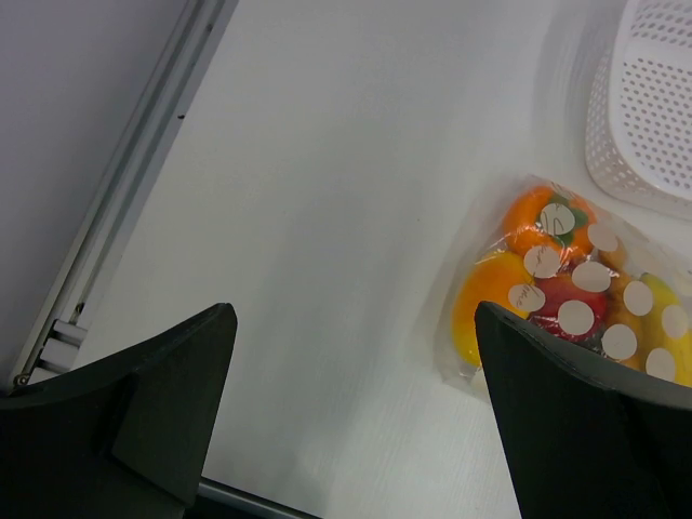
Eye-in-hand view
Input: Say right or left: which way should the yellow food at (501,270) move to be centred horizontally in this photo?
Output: Left.
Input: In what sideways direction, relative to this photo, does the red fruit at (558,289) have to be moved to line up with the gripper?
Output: Left.
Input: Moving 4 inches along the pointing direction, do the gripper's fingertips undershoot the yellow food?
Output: Yep.
